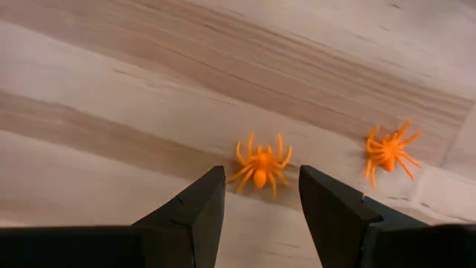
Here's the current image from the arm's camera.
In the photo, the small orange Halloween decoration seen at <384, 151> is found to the right of the gripper.
